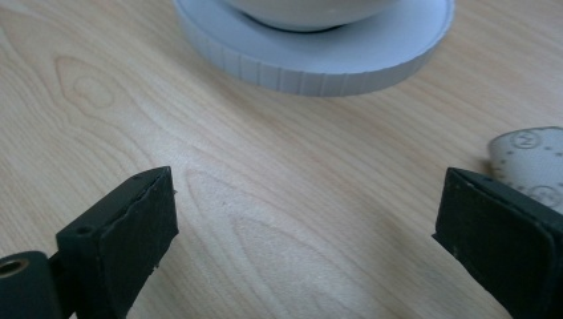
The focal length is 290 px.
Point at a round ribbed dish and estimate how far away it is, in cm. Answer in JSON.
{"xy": [348, 60], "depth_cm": 13.9}
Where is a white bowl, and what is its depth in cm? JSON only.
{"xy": [303, 16], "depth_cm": 12.2}
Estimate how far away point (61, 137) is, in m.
0.124
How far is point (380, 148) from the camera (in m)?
0.131
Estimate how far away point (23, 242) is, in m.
0.102
